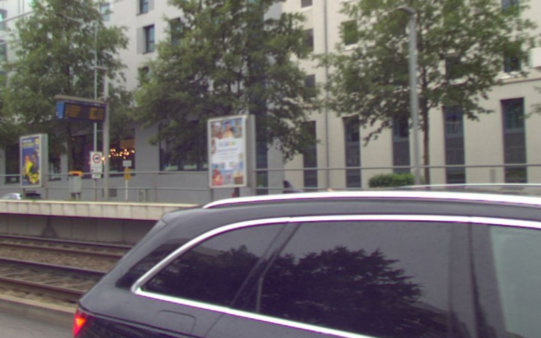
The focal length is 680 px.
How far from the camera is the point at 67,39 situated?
141ft

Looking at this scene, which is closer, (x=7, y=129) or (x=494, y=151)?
(x=494, y=151)

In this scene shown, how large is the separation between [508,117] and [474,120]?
1.54 metres

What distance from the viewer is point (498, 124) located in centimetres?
3339

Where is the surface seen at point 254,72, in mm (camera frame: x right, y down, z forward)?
(-896, -5023, 36422)

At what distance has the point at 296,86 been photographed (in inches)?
1292

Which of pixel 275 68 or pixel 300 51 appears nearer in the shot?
pixel 300 51

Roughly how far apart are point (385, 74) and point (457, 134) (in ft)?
34.5

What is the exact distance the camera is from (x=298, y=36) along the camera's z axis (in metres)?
35.3

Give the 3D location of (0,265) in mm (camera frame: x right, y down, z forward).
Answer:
(-5304, 1836, 12886)

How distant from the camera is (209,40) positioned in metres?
32.0

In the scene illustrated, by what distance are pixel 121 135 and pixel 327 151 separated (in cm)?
1281

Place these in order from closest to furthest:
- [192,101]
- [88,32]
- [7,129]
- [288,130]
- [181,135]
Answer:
1. [192,101]
2. [288,130]
3. [181,135]
4. [88,32]
5. [7,129]

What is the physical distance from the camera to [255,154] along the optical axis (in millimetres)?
17780

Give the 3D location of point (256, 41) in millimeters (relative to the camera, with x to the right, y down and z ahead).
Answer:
(-715, -6263, 34286)

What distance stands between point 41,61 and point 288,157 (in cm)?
1749

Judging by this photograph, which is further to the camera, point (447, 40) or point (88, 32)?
point (88, 32)

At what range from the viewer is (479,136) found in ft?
111

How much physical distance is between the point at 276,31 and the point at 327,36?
594cm

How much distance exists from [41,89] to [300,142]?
18.0 meters

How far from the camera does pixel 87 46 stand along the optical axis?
4019cm

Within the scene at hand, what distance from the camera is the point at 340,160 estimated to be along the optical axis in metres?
38.2

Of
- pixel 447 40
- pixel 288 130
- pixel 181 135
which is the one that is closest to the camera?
pixel 447 40
